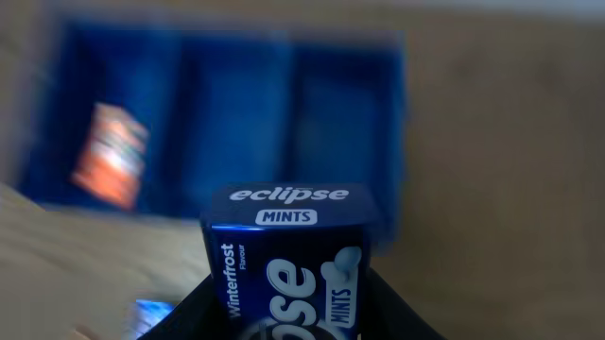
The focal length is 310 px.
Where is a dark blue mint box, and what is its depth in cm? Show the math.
Location: (288, 231)
Edges: (210, 261), (369, 261)
Apparent span = 369 - 210 = 159 px
Real span ~ 3.2 cm
Distance = focal length * real span / apparent span = 310 * 3.2 / 159 = 6.2 cm
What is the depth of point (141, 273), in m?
0.296
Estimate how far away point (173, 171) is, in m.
0.278
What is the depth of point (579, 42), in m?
0.346
